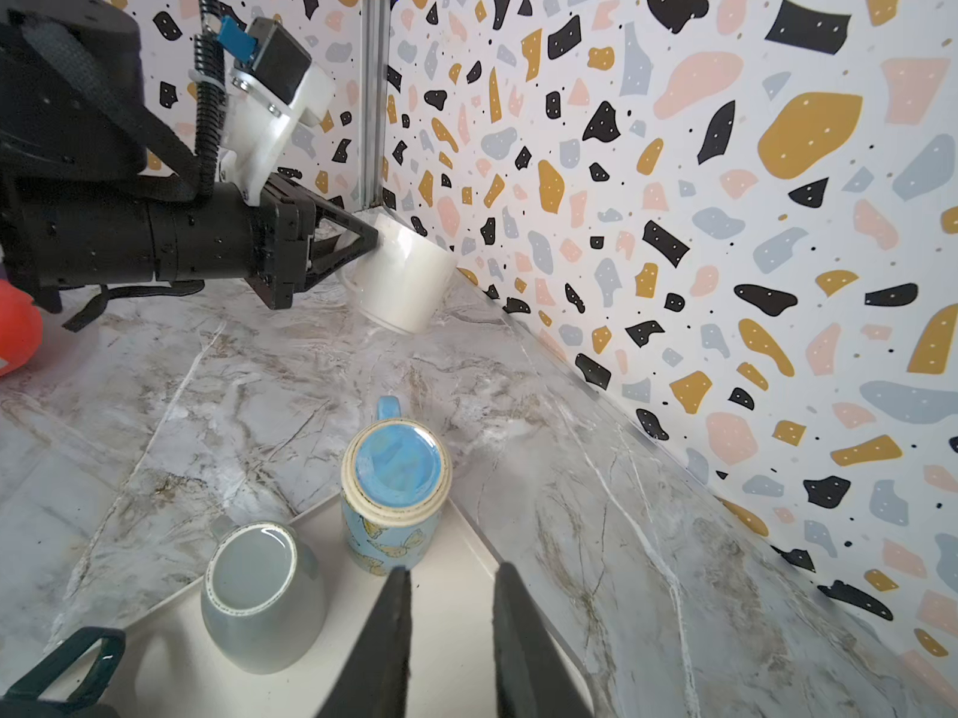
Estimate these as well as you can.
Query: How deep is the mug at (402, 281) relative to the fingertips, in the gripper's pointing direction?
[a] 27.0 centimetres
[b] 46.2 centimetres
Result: a
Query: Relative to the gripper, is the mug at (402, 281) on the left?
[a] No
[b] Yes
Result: b
